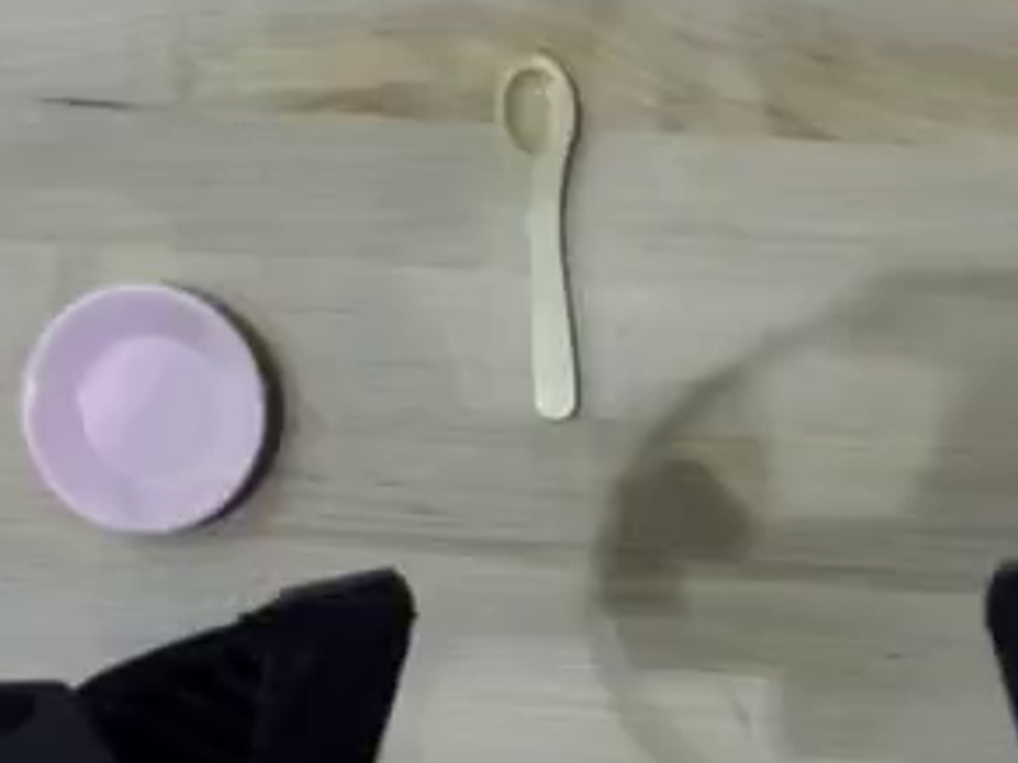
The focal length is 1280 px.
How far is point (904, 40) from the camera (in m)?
0.387
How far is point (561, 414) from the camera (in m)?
0.399
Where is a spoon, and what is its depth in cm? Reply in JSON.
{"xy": [543, 232], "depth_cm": 39.6}
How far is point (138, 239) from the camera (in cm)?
40.9
